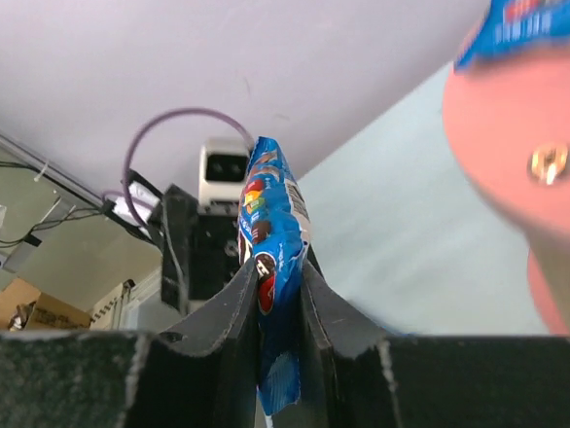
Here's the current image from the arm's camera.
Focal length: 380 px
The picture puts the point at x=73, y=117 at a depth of 70.7 centimetres.
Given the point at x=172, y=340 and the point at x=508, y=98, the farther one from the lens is the point at x=508, y=98.
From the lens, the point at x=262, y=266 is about 12.7 centimetres away.
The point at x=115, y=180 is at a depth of 80.3 centimetres.
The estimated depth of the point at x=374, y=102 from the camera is 82.3 centimetres.
